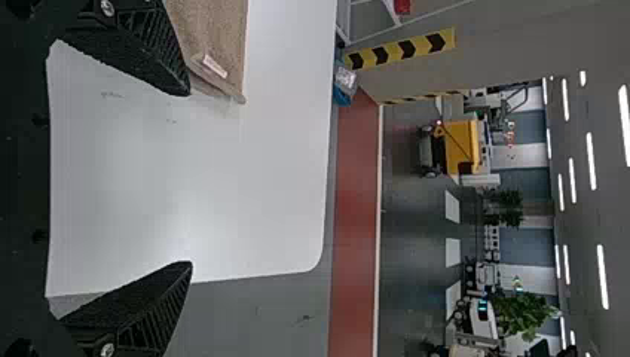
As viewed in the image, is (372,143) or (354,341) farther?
(372,143)

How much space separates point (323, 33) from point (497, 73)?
2.360m

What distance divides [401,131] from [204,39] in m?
3.823

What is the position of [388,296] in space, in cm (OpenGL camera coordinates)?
(69.8, -121.6, -327.2)

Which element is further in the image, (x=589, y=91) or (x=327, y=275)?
(x=589, y=91)

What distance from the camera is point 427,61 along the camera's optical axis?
2288 mm

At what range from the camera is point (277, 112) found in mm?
400

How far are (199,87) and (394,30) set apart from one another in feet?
7.206

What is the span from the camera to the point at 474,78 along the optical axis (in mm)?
2470

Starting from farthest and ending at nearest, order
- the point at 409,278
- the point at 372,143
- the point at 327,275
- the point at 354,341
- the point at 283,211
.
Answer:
the point at 409,278 > the point at 372,143 > the point at 354,341 > the point at 327,275 > the point at 283,211

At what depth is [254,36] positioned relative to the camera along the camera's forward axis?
0.373m

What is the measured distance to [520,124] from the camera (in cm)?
1333.9

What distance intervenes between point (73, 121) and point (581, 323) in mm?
11566

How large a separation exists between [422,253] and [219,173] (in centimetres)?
461.9

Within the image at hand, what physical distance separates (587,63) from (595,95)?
5908 mm

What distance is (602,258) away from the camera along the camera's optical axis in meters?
6.500

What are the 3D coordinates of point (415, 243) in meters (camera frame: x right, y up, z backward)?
(1.257, -0.870, -4.244)

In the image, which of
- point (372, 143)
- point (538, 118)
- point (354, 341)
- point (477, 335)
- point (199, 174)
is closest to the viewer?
point (199, 174)

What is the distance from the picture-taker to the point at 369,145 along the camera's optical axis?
2933 millimetres

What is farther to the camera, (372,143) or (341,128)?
(372,143)

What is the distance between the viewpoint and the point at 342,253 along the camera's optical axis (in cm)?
237.8

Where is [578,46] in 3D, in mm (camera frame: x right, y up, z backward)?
(1636, 823, -2020)

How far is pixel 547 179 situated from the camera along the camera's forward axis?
12854mm
